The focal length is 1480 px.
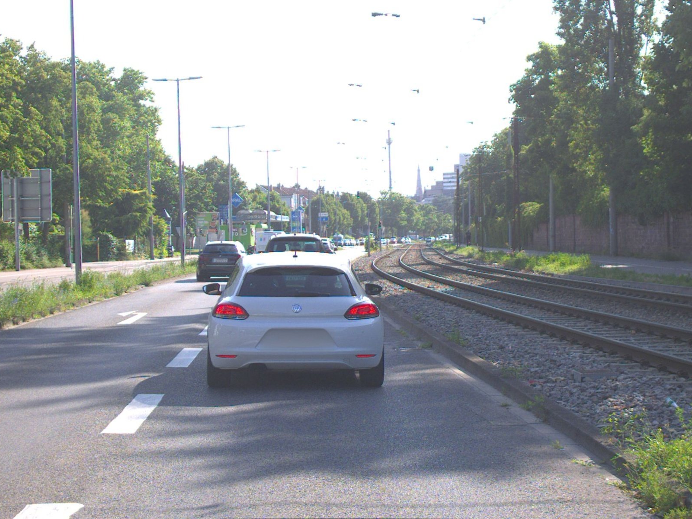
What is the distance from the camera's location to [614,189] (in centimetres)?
7664

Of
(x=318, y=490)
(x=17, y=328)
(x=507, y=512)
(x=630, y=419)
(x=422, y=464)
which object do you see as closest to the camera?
(x=507, y=512)

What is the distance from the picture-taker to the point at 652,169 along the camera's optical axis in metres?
65.2

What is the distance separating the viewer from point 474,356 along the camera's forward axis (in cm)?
1798

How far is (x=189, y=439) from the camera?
11.6 metres

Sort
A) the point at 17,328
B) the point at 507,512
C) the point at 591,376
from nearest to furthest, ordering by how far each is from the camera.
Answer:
the point at 507,512 → the point at 591,376 → the point at 17,328

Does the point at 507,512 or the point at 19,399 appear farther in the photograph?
the point at 19,399

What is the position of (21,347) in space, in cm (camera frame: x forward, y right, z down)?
(2139, -468, 127)

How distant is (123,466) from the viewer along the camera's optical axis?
999 cm

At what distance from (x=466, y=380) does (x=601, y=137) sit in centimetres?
5897

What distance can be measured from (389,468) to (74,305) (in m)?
23.4

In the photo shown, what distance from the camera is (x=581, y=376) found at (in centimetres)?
1514

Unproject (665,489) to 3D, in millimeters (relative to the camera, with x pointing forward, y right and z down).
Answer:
(8287, 1783, 1277)

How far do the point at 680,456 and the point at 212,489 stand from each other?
2855 mm

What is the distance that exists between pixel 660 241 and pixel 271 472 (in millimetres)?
57345

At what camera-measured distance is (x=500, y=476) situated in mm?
9479

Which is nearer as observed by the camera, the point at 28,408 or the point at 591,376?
the point at 28,408

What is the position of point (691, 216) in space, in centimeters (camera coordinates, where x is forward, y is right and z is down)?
(5734, 1334, -165)

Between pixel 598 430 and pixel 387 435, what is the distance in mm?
1644

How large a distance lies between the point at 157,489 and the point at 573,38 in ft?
219

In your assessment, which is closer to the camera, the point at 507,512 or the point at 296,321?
the point at 507,512

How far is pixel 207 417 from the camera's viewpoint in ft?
42.6

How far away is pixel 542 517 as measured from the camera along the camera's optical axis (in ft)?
26.7
